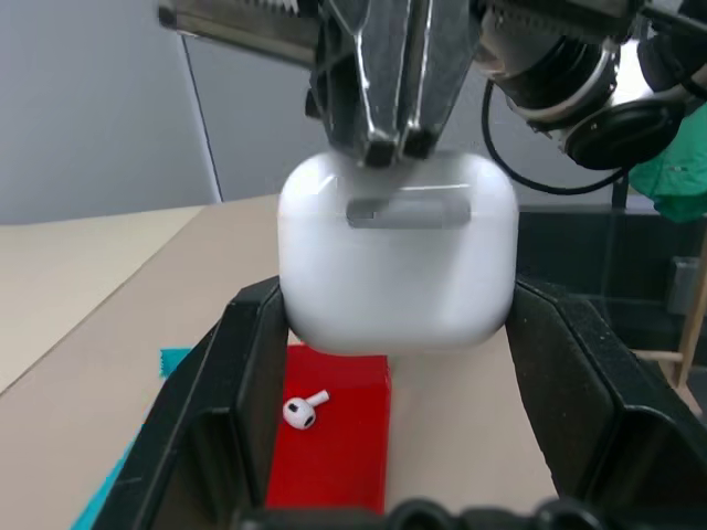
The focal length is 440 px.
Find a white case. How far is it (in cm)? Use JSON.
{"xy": [399, 254], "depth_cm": 8.4}
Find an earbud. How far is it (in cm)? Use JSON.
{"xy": [298, 411], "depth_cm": 24.7}
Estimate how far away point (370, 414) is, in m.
0.248
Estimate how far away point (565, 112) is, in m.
0.250
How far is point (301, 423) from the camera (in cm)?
24.2
